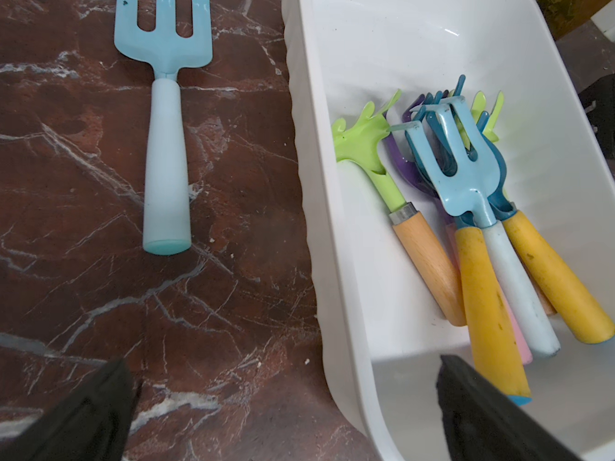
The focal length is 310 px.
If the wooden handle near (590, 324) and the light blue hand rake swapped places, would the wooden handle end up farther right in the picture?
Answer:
no
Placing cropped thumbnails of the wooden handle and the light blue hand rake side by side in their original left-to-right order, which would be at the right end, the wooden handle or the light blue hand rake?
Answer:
the wooden handle
